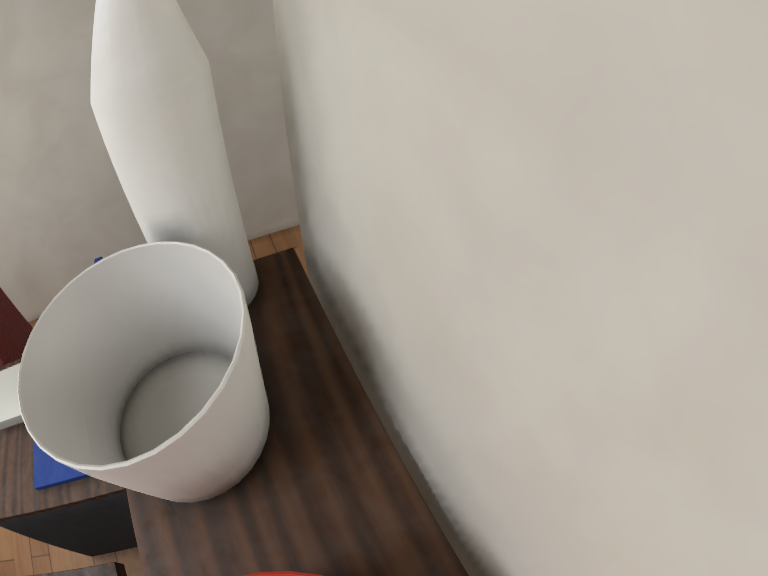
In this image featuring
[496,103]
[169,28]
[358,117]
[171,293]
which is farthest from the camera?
[171,293]

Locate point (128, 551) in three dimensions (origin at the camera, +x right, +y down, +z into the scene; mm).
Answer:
(-1018, 1050, 1087)

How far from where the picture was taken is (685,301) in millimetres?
106

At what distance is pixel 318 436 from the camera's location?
0.52 meters

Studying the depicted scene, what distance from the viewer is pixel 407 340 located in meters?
0.38

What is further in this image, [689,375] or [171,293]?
[171,293]

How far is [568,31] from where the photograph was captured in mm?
110

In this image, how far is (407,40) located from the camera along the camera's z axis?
20.5 centimetres

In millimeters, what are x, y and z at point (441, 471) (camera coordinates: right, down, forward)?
(67, 214, 422)

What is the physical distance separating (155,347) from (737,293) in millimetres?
685

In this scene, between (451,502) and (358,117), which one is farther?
(451,502)

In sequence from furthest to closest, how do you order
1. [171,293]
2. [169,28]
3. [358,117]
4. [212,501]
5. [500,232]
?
[171,293] > [212,501] > [169,28] > [358,117] > [500,232]

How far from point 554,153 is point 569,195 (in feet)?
0.06

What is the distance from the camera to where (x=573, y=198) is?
0.465ft

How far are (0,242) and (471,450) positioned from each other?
2.49 m

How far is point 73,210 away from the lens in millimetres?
1605

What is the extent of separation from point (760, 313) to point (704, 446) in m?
0.06

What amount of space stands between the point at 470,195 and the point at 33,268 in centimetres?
253.2

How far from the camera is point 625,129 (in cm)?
10.8

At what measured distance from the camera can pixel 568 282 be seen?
0.16 m

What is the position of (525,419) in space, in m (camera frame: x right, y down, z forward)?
(0.088, 0.082, 0.225)

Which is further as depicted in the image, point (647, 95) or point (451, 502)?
point (451, 502)

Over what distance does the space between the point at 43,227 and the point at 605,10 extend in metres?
2.42
